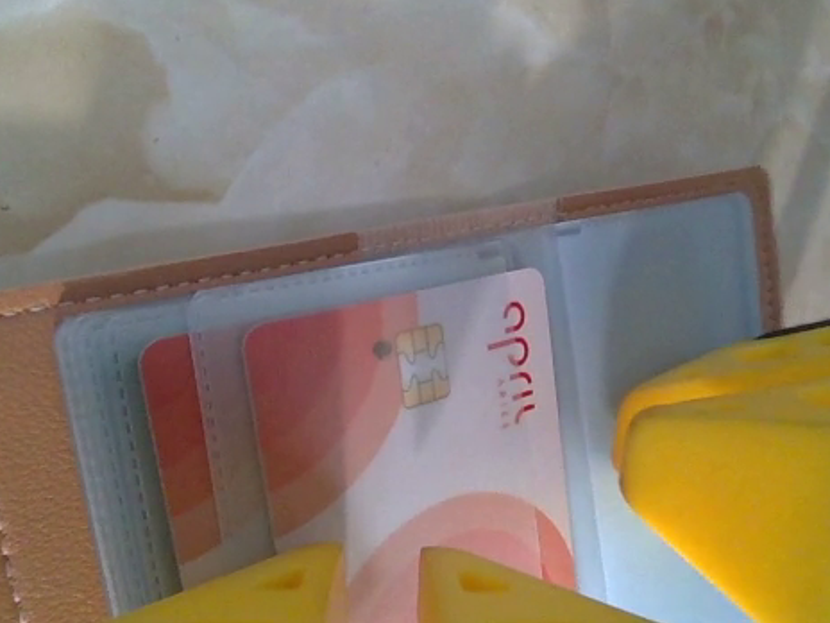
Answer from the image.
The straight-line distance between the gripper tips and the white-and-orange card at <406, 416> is 2 centimetres.
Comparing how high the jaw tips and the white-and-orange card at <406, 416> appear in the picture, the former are lower.
